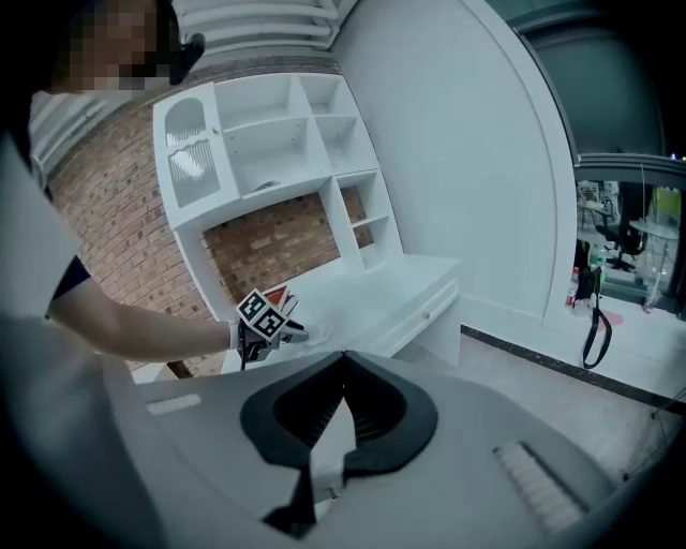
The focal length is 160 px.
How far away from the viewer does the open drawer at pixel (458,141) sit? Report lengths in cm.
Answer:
I can't spot any open drawer.
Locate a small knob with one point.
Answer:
(428,315)
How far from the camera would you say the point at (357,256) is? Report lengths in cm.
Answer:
80.1 cm
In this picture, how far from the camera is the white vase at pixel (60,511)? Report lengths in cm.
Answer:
I don't see the white vase anywhere in the frame.
